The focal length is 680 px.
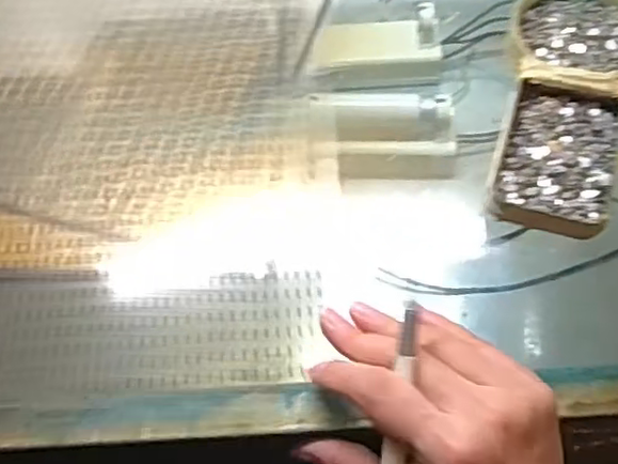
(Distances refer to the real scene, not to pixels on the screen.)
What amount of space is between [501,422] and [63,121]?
0.30 m

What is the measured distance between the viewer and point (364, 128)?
532mm

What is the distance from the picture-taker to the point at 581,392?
31.7 centimetres

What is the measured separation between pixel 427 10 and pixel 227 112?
25.4 centimetres

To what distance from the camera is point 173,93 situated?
415mm

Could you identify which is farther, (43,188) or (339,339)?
(43,188)

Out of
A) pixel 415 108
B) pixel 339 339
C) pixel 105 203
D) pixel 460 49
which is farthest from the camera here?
pixel 460 49

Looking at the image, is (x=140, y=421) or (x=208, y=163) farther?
(x=208, y=163)

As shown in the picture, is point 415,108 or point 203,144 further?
point 415,108

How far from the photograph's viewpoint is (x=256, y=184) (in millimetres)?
380

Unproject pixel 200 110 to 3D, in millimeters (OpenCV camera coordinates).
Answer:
(-64, -72, 408)

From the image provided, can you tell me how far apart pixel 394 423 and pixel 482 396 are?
0.04m

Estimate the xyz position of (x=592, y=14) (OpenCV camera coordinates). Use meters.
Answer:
(0.174, -0.133, 0.407)

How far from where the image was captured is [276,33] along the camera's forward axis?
0.43 m

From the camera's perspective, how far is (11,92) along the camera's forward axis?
426 millimetres

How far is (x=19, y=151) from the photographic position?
1.329 ft

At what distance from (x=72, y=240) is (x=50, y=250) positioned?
1.2 cm

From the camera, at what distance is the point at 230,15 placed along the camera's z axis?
44.5 cm

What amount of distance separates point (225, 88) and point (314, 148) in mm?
72

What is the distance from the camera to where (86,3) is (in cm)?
45.8

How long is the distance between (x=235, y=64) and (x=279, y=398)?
20.8cm

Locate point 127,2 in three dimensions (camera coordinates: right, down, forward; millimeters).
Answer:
(-120, -153, 457)

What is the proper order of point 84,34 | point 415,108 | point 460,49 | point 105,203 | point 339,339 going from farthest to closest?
point 460,49
point 415,108
point 84,34
point 105,203
point 339,339
